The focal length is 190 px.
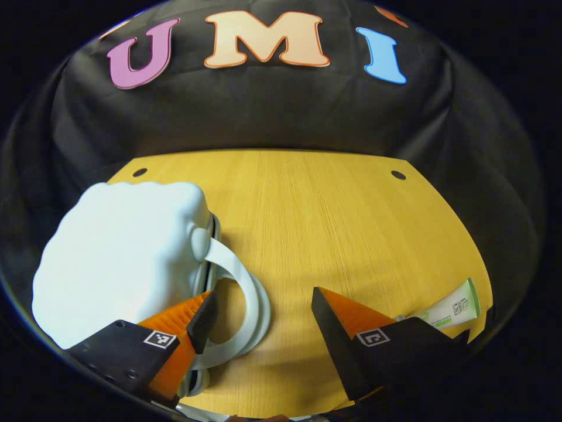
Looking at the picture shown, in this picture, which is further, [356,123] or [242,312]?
[356,123]

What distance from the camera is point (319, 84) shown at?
411mm

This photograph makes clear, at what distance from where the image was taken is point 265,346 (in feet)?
0.598

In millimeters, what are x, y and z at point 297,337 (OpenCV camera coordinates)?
(26, 189, 194)

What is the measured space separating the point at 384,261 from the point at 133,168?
0.801m

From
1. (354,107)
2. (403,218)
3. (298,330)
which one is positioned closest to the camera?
(298,330)

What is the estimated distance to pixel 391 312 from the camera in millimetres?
216

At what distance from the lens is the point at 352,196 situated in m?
0.420

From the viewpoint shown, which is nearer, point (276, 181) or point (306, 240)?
point (306, 240)

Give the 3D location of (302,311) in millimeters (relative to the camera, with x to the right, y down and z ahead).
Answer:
(32, 157, 225)

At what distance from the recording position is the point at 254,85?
40.9 cm

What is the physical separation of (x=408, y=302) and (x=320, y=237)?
0.709ft

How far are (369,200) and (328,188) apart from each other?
107 mm

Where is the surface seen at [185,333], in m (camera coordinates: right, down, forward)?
(-0.054, 0.081, 0.076)

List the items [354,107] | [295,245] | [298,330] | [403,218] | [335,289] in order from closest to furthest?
[298,330]
[335,289]
[295,245]
[403,218]
[354,107]

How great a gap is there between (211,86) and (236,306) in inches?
23.30

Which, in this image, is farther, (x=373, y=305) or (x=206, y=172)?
(x=206, y=172)

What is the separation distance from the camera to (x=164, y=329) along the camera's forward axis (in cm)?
7.4

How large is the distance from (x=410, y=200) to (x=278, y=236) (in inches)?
15.00

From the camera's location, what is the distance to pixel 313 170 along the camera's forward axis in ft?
1.640

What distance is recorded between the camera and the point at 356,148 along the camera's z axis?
57.5 cm

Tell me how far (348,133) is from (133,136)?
2.503 ft

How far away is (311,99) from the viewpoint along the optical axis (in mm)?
449
